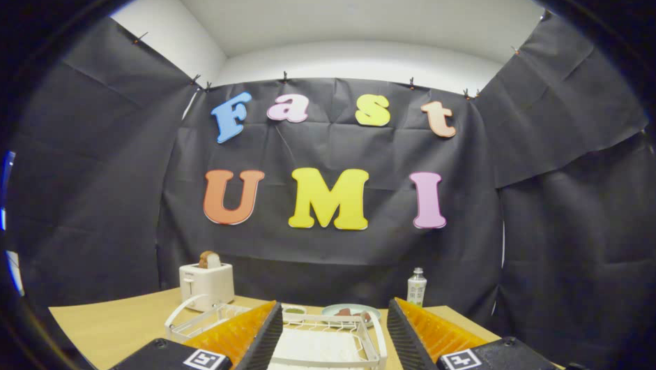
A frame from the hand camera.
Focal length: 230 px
Query: Estimate depth: the surface at (295, 285). Answer in millimeters. Format: JSON
Result: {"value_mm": 870}
Query: Is it the surface at (194, 200) or the small bottle at (417, 287) that's closer to the camera? Format: JSON
Result: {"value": "small bottle at (417, 287)"}
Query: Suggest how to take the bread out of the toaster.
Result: Grip it gently and lift straight up.
Query: what depth is the white toaster at (206, 283) at
Answer in millimeters. Format: JSON
Result: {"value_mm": 546}
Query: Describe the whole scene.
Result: Black cloth hangs around a light wooden table, and colorful letters on it spell "Fast UMI". On the table are a white toaster with bread in it, a white rack, a plate and a bottle. Two orange and black gripper fingers reach in from the bottom of the view.
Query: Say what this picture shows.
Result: A gripper faces a wooden table holding a toaster, a white rack and a bottle, with colorful letters on a black backdrop behind it.
Query: So how far is the surface at (297, 62) from the surface at (284, 77)? Answer in millimeters. Format: JSON
Result: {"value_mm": 328}
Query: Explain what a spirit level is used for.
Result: It is used to check whether a surface is perfectly horizontal or vertical.
